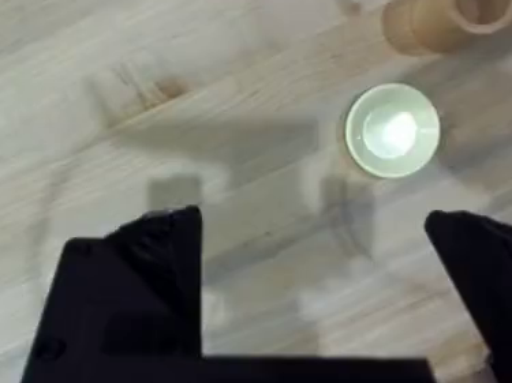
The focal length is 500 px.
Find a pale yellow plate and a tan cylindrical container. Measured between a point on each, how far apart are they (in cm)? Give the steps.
Pale yellow plate: at (391, 123), depth ≈ 42.3 cm
Tan cylindrical container: at (463, 7), depth ≈ 40.4 cm
Gap in the image plane ≈ 10.5 cm
Depth gap = 42.3 − 40.4 = 1.9 cm
Distance = √(gap in the image plane² + depth gap²) = √(10.5² + 1.9²) = 10.7 cm
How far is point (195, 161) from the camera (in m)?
0.42
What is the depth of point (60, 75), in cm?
41.8
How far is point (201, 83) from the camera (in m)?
0.42
